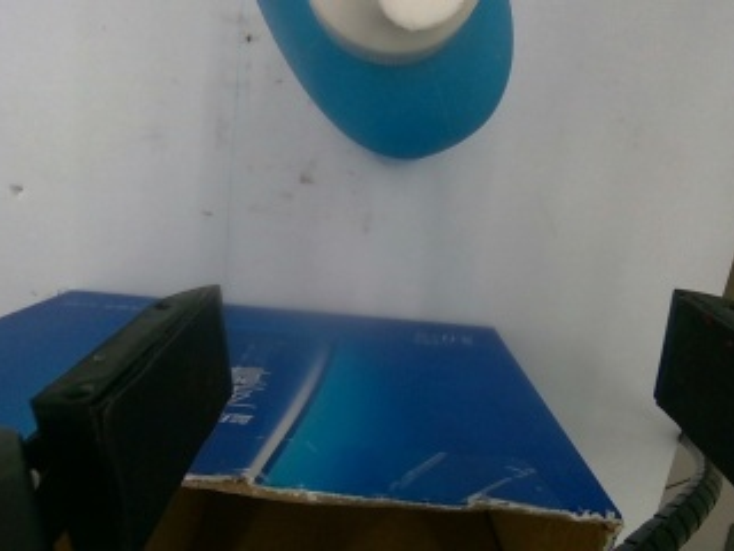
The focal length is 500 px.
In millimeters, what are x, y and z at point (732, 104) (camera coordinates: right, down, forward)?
(213, -100, 277)

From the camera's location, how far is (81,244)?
0.965 feet

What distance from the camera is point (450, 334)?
28.4 cm

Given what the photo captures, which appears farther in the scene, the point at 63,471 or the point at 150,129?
the point at 150,129

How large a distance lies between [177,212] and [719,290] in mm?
335

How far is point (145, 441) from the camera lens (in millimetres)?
71

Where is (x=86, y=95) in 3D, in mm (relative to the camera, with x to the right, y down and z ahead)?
(-153, -98, 276)

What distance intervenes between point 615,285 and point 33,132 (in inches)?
13.75

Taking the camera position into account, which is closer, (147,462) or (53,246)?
(147,462)

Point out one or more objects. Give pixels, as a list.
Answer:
- bottle (411, 79)

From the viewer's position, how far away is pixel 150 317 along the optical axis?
0.086 m

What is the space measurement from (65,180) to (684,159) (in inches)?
14.10

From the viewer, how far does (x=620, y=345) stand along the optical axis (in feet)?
1.013

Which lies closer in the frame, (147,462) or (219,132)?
(147,462)

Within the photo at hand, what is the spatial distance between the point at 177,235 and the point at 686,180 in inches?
11.92

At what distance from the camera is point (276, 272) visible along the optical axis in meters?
0.298

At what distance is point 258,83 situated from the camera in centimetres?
27.4

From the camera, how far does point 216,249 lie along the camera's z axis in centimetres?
29.5
